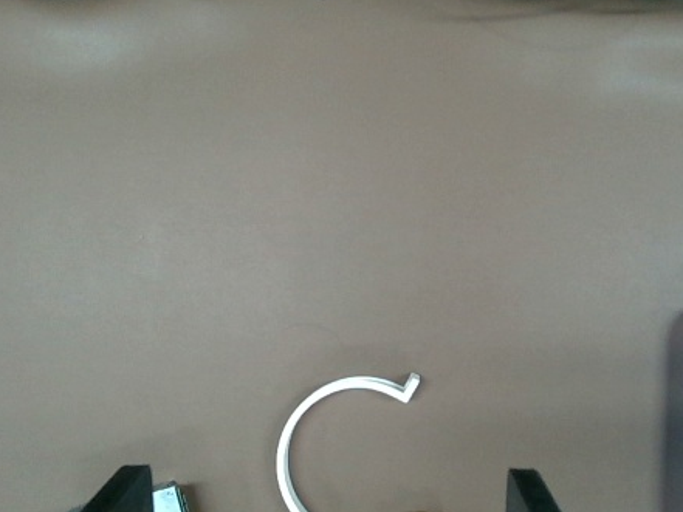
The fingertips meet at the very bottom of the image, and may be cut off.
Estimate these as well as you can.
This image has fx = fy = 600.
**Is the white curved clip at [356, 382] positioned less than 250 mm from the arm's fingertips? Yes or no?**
no

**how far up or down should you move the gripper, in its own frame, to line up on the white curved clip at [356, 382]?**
78 mm down

